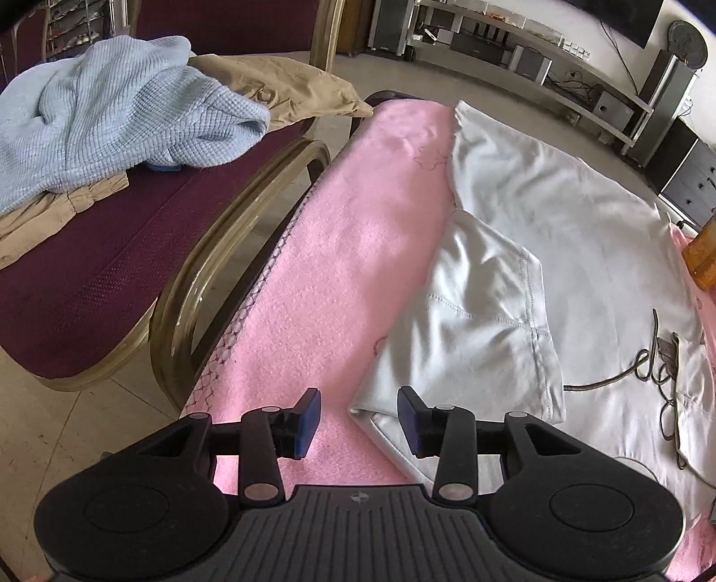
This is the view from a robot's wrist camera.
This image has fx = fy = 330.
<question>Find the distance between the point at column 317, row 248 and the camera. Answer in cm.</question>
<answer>23.8 centimeters</answer>
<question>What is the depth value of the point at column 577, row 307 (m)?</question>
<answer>0.245 meters</answer>
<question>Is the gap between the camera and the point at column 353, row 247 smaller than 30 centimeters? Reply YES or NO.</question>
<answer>YES</answer>
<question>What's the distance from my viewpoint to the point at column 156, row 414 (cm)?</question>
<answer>46.7 centimeters</answer>
